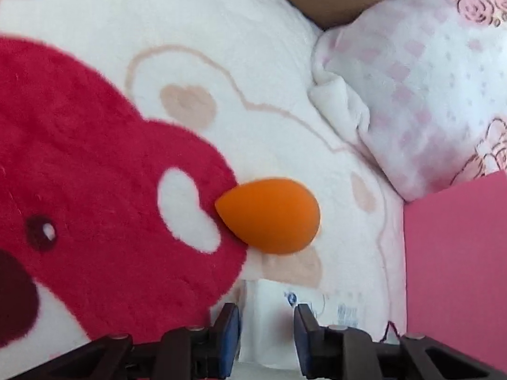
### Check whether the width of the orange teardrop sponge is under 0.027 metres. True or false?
false

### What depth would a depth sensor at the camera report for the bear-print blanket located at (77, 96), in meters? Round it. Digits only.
0.13

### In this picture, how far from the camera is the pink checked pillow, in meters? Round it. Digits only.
0.26

